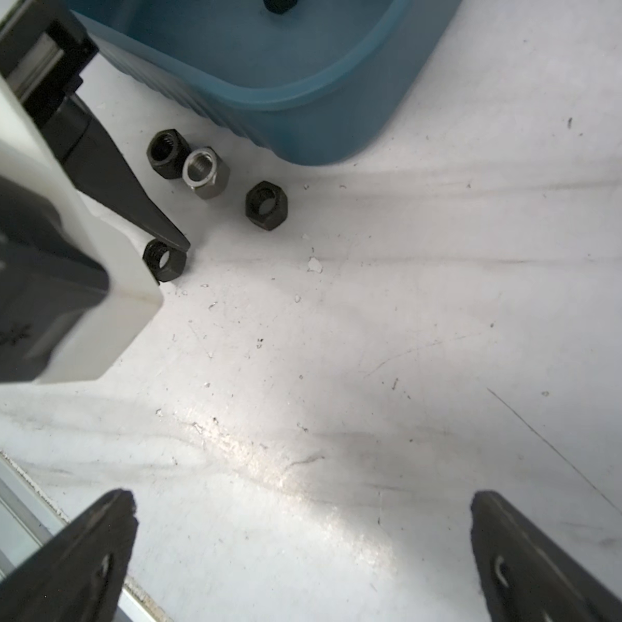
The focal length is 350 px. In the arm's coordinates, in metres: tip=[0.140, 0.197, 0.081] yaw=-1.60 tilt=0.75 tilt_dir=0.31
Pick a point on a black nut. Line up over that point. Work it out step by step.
Black nut: pixel (265, 197)
Where the gripper would land: (349, 466)
Gap right in the image: about -0.043 m
Gap up in the image: about 0.130 m
Image right, in the arm's axes = (cos(yaw), sin(yaw)) = (cos(-1.60), sin(-1.60)) = (-0.029, -1.000)
Image up, in the arm's axes = (-sin(yaw), cos(yaw)) = (1.000, -0.029)
Move = gap right * image right + gap up * image up = -0.043 * (-0.029, -1.000) + 0.130 * (1.000, -0.029) = (0.131, 0.039) m
Target = tip + move = (0.140, 0.197) + (0.131, 0.039) = (0.271, 0.236) m
Length of the move = sqrt(0.131^2 + 0.039^2) = 0.137 m
Lined up to begin with (within 0.02 m)? 0.137 >= 0.02, so no
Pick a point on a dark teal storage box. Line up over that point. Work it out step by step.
Dark teal storage box: pixel (248, 63)
Where the gripper would land: (349, 466)
Gap right in the image: about -0.056 m
Gap up in the image: about 0.218 m
Image right, in the arm's axes = (cos(yaw), sin(yaw)) = (cos(-1.60), sin(-1.60)) = (-0.029, -1.000)
Image up, in the arm's axes = (-sin(yaw), cos(yaw)) = (1.000, -0.029)
Move = gap right * image right + gap up * image up = -0.056 * (-0.029, -1.000) + 0.218 * (1.000, -0.029) = (0.220, 0.050) m
Target = tip + move = (0.140, 0.197) + (0.220, 0.050) = (0.360, 0.247) m
Length of the move = sqrt(0.220^2 + 0.050^2) = 0.226 m
Lined up to begin with (within 0.02 m)? 0.226 >= 0.02, so no
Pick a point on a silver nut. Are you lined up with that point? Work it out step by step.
Silver nut: pixel (207, 171)
Where the gripper would land: (349, 466)
Gap right in the image: about -0.081 m
Gap up in the image: about 0.152 m
Image right, in the arm's axes = (cos(yaw), sin(yaw)) = (cos(-1.60), sin(-1.60)) = (-0.029, -1.000)
Image up, in the arm's axes = (-sin(yaw), cos(yaw)) = (1.000, -0.029)
Move = gap right * image right + gap up * image up = -0.081 * (-0.029, -1.000) + 0.152 * (1.000, -0.029) = (0.154, 0.077) m
Target = tip + move = (0.140, 0.197) + (0.154, 0.077) = (0.294, 0.274) m
Length of the move = sqrt(0.154^2 + 0.077^2) = 0.172 m
Lined up (within 0.02 m)? 0.172 >= 0.02, so no
